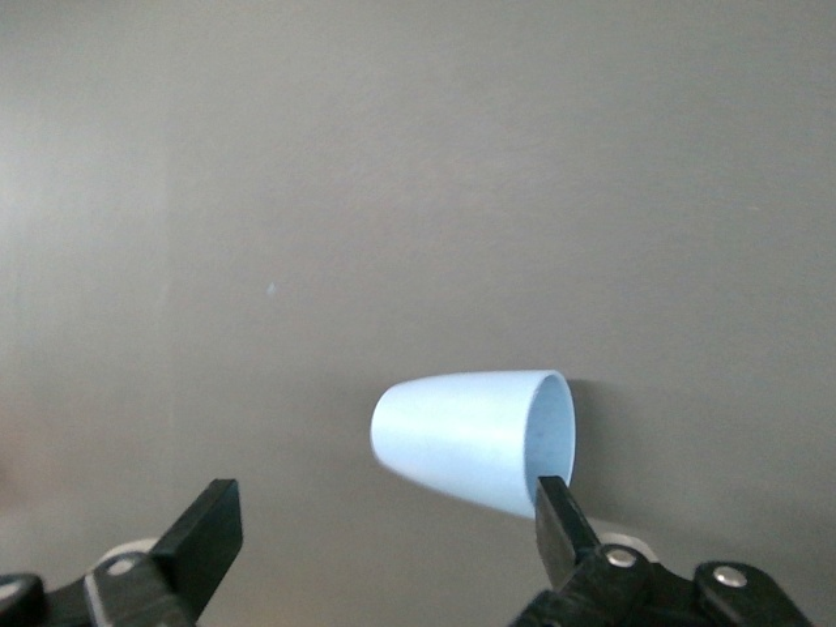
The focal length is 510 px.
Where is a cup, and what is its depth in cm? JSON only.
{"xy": [469, 436], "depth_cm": 25.6}
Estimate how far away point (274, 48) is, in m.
0.403
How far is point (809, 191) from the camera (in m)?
0.241
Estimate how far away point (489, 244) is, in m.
0.323
